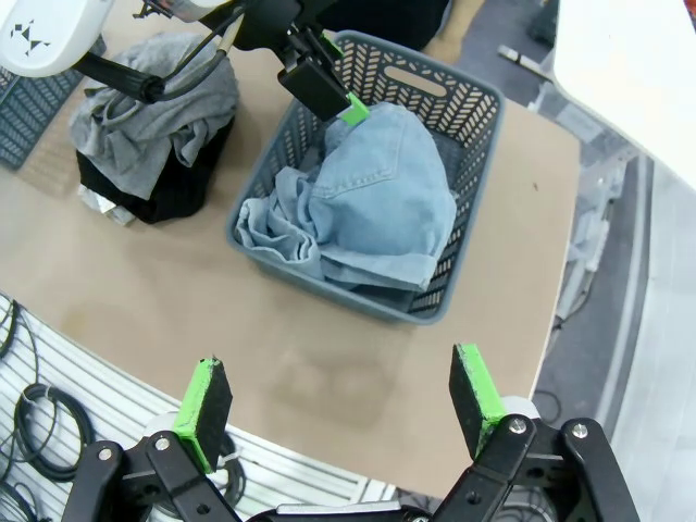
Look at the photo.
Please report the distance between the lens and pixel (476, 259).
19.8 inches
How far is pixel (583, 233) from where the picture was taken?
56.7 inches
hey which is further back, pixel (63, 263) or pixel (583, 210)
Pixel (583, 210)
